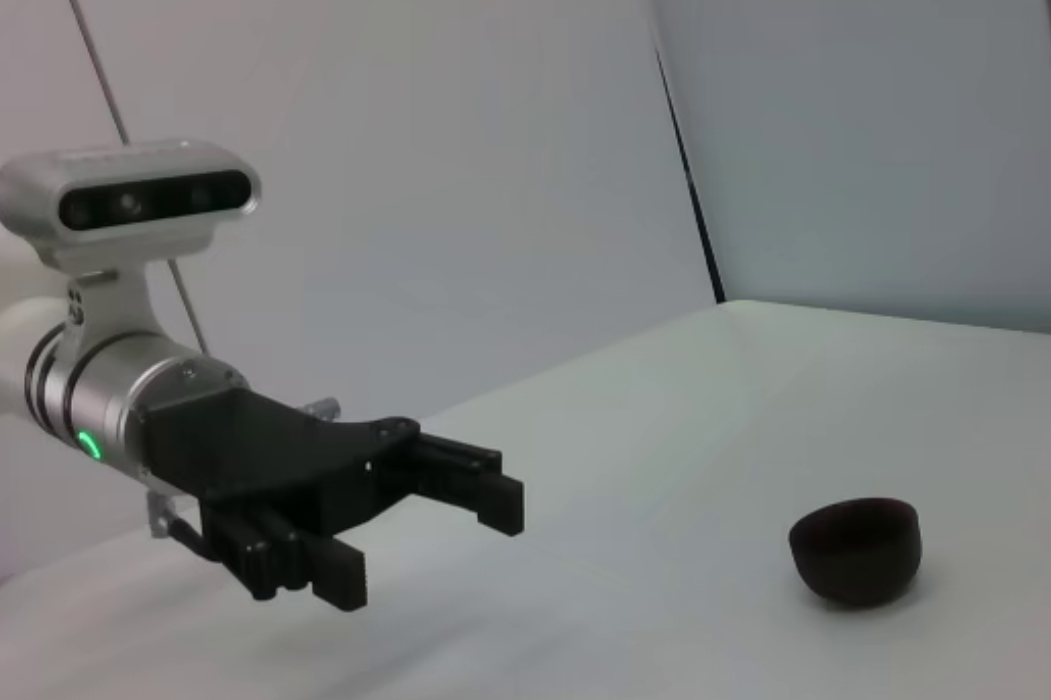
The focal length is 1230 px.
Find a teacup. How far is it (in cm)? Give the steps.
Location: (858, 552)
Edges: (796, 565), (921, 544)
Apparent size = √((921 - 796)² + (565 - 544)²) = 127 px
Real size ≈ 4.8 cm
Distance from the camera = focal length · real size / apparent size = 1230 · 4.8 / 127 = 46.5 cm
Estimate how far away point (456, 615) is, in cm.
57.1
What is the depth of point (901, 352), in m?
0.788
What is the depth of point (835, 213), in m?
0.876
